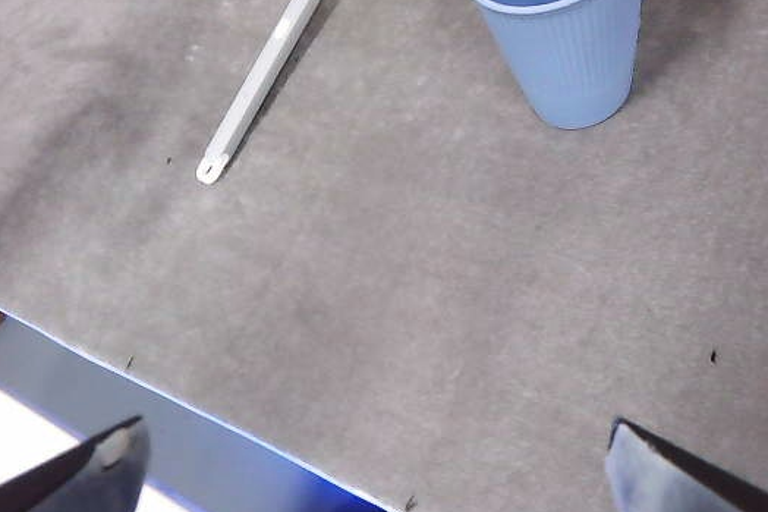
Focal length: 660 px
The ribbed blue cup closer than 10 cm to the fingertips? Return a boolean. False
